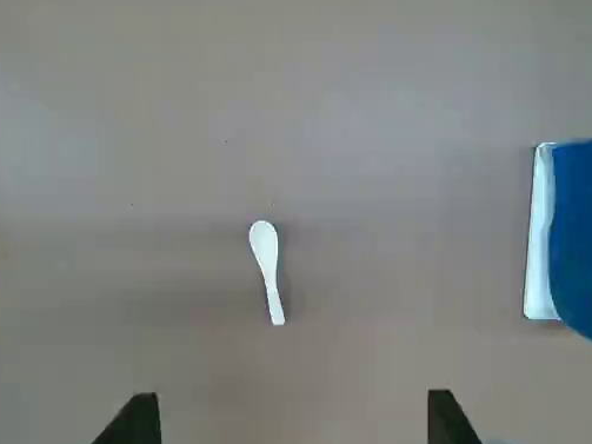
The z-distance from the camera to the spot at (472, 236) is 59.8 centimeters.
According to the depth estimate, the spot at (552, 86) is 57.1 centimeters from the camera.
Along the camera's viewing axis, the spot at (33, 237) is 64.2 centimeters out.
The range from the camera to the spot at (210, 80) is 60.3 centimeters.
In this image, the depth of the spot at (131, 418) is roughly 13.1 centimeters.
